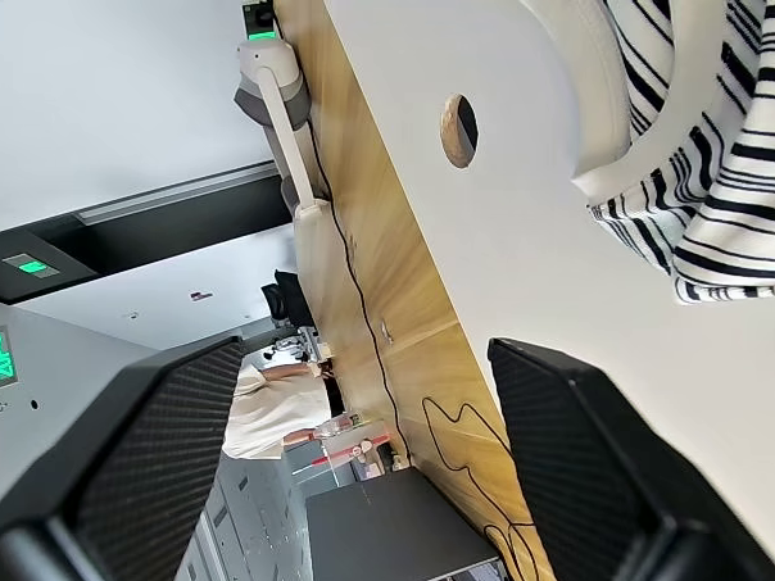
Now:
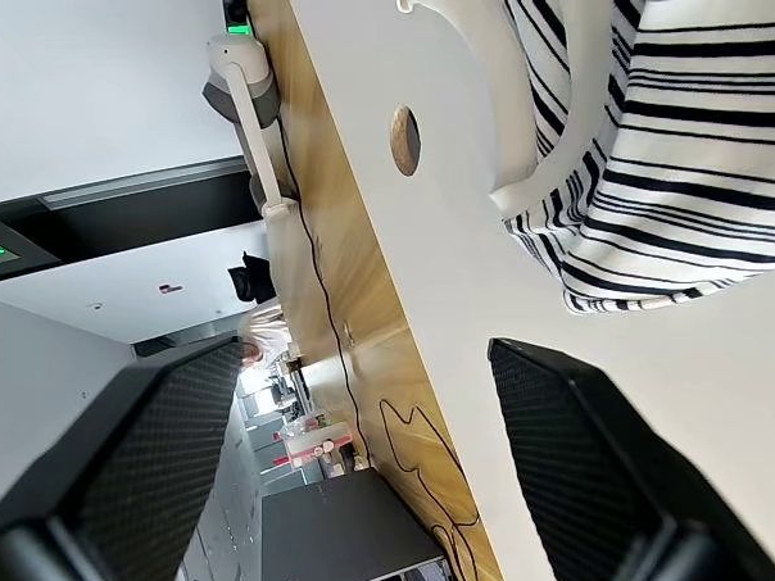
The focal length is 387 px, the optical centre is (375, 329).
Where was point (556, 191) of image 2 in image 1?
[657, 171]
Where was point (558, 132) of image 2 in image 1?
[657, 108]
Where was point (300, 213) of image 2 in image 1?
[333, 213]
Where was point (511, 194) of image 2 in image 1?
[600, 177]
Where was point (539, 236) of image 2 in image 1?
[633, 221]
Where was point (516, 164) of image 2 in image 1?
[603, 146]
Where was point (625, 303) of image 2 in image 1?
[755, 290]
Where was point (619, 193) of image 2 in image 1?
[752, 168]
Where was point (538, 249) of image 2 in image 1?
[631, 235]
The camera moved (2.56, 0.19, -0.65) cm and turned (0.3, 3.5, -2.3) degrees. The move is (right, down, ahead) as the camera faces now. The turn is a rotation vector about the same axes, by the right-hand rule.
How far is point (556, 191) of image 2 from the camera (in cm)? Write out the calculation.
Same point in image 1: (657, 171)
Lens distortion: small
Corrected for the turn = (657, 171) rotated by (-0.3, -3.5, 2.3) degrees = (627, 190)
Shift in x = 627 − 556 = 71 px
Pixels from centre = 627 − 375 = 252 px
Depth = (focal length × move right − pixels from centre × move ahead) ÷ shift = (387 × 2.56 − 252 × (-0.65)) ÷ 71 = (990.72 − (-163.8)) ÷ 71 = 1154.52 ÷ 71 = 16.3 cm
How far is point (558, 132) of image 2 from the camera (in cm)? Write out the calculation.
Same point in image 1: (657, 108)
Lens distortion: small
Corrected for the turn = (657, 108) rotated by (-0.3, -3.5, 2.3) degrees = (630, 130)
Shift in x = 630 − 558 = 72 px
Pixels from centre = 630 − 375 = 255 px
Depth = (focal length × move right − pixels from centre × move ahead) ÷ shift = (387 × 2.56 − 255 × (-0.65)) ÷ 72 = (990.72 − (-165.75)) ÷ 72 = 1156.47 ÷ 72 = 16.1 cm
